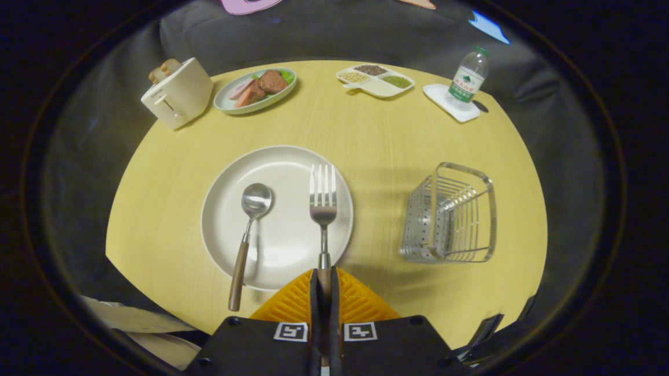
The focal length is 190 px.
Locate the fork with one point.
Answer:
(323, 201)

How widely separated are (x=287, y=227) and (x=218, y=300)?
0.188 meters

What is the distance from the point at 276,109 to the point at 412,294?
456 mm

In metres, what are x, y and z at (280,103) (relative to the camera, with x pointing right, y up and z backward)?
(-0.116, 0.216, -0.369)

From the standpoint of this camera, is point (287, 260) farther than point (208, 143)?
No

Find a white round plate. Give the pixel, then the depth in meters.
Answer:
(289, 166), 0.281 meters

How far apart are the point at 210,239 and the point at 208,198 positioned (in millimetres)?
70

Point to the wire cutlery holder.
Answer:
(452,217)

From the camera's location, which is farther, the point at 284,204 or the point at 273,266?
the point at 284,204

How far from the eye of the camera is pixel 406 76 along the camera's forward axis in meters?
0.400

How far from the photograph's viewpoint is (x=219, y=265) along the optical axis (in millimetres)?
196

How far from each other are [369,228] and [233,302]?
0.679 ft

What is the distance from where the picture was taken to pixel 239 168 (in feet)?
0.872

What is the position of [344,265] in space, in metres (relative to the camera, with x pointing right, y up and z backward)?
(0.014, -0.117, -0.230)

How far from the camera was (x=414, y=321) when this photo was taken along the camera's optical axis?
0.190ft

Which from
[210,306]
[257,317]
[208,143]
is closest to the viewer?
[257,317]

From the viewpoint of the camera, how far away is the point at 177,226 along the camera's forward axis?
25.8 centimetres

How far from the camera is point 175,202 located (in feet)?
0.917

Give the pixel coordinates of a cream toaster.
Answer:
[177, 93]

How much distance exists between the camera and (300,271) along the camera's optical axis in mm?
211

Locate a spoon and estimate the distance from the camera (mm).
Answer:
(247, 235), 218 mm

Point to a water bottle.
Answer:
(466, 80)

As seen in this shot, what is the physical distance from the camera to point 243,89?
0.366m
